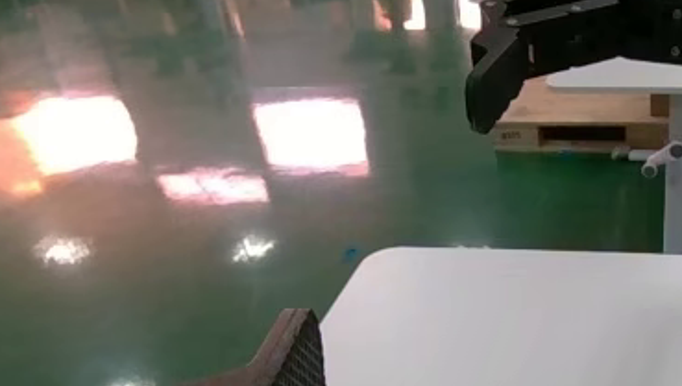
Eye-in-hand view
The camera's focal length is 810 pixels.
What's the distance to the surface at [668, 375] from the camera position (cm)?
77.6 cm

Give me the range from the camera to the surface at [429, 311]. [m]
0.911 m

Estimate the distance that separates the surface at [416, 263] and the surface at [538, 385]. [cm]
26.2 cm

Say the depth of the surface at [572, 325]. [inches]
33.9 in

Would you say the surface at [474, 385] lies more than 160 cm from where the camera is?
no

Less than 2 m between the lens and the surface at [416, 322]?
yes

